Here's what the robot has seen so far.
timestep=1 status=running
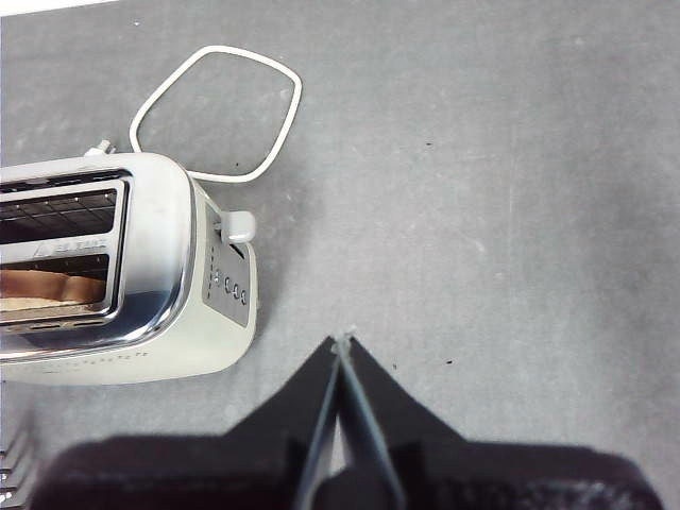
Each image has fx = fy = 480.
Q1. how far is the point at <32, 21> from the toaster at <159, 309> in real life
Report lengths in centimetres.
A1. 61.7cm

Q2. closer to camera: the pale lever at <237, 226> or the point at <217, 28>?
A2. the pale lever at <237, 226>

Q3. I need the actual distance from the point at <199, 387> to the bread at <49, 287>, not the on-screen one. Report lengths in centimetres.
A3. 21.3cm

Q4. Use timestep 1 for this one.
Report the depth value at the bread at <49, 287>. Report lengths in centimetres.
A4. 30.8cm

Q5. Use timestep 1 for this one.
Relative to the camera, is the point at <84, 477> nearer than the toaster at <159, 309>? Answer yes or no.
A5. yes

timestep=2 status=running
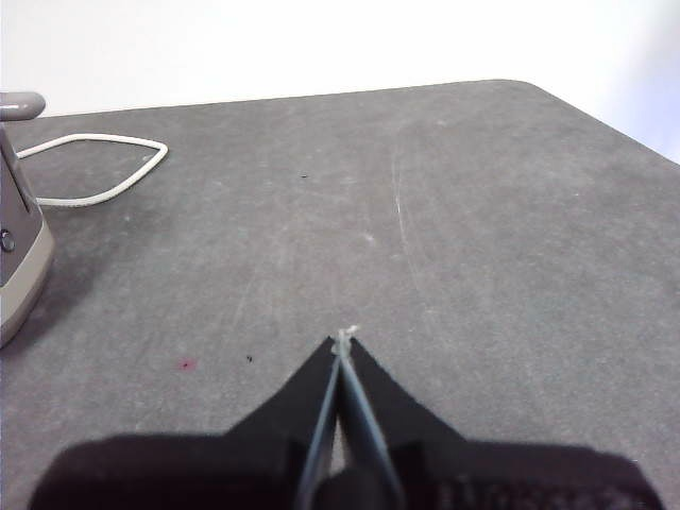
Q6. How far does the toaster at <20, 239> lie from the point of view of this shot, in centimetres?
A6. 29.9cm

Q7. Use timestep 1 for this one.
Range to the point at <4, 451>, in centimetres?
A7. 48.2cm

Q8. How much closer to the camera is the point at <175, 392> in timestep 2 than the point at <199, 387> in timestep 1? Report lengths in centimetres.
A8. 21.9cm

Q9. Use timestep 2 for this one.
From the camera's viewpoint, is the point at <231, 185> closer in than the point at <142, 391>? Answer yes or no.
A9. no

